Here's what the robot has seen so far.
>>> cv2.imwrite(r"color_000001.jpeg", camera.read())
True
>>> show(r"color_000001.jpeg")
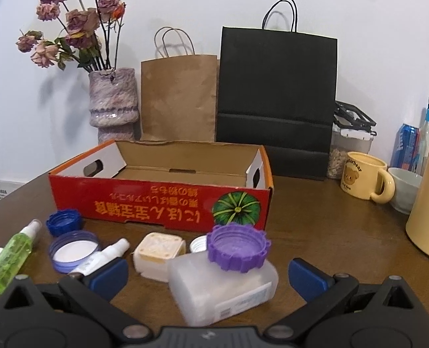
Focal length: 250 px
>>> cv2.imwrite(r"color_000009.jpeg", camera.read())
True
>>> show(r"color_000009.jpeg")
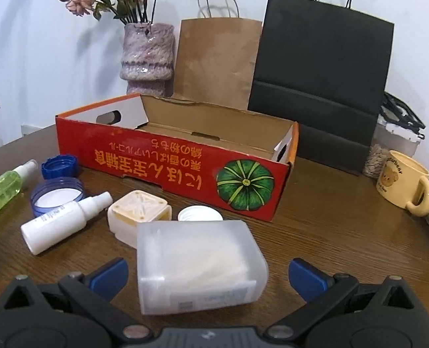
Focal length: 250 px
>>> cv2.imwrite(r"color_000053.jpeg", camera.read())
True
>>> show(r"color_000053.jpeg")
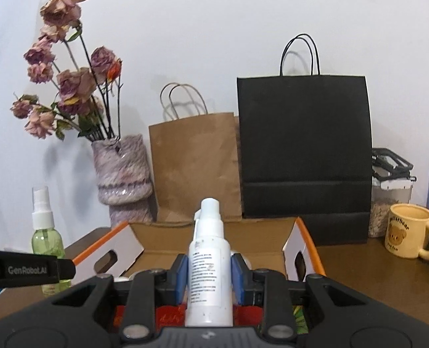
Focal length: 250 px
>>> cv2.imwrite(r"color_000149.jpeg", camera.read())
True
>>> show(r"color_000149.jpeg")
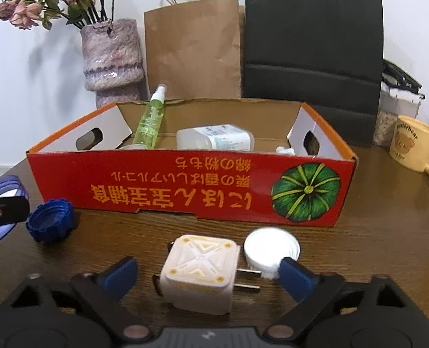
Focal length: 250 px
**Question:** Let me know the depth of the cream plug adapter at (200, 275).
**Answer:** roughly 12.9 cm

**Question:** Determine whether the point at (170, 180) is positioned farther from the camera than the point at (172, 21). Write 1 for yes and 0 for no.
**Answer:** 0

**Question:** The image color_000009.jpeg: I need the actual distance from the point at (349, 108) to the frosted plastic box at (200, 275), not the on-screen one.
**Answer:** roughly 41.7 cm

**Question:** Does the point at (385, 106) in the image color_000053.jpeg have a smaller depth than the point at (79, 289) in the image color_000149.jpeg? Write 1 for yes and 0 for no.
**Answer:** 0

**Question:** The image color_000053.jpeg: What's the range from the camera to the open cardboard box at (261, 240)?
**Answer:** roughly 42.2 cm

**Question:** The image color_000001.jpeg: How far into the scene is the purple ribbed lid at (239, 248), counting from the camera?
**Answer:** roughly 19.3 cm

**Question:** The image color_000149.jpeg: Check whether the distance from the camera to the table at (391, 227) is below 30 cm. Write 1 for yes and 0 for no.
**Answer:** 1

